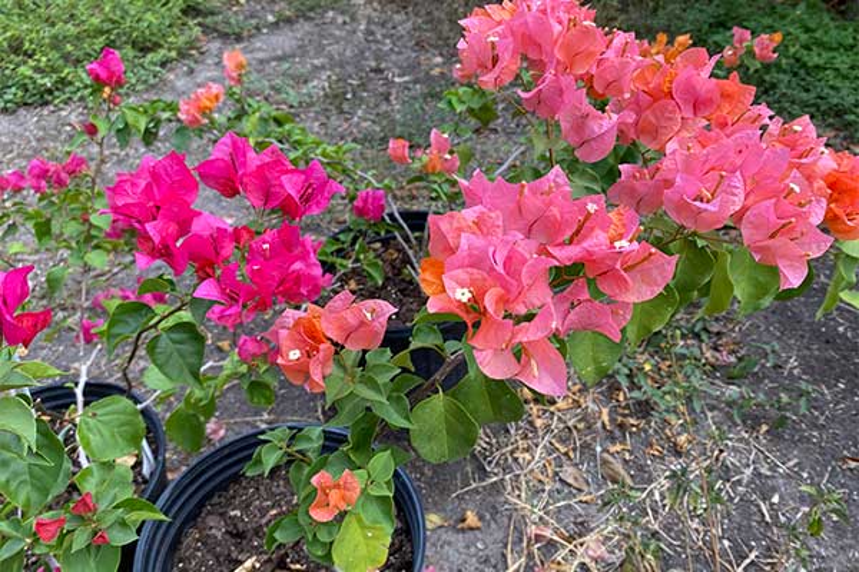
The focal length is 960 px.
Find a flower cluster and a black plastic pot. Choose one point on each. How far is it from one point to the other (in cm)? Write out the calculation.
Flower cluster: pixel (523, 262), depth ≈ 72.1 cm
Black plastic pot: pixel (405, 332), depth ≈ 133.4 cm
Gap across the image ≈ 13.2 cm
Depth gap = 133.4 - 72.1 = 61.3 cm
Distance = √(gap across the image² + depth gap²) = √(13.2² + 61.3²) = 62.7 cm
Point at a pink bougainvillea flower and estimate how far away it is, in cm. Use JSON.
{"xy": [531, 355], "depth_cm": 73.9}
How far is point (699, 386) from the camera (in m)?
1.481
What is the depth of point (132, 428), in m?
0.898
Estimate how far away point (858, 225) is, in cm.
82.8
